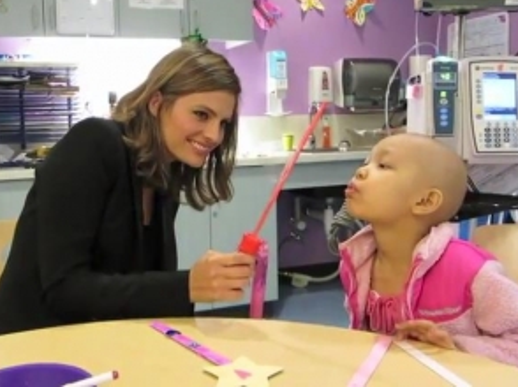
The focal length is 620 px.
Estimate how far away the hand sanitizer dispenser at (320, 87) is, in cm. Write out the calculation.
Edge pixels: (318, 66), (318, 103)
True size ≈ 23.1 cm
Size in pixels = 103 - 66 = 37 px
Depth = focal length * true size / size in pixels = 620 * 23.1 / 37 = 387.1 cm
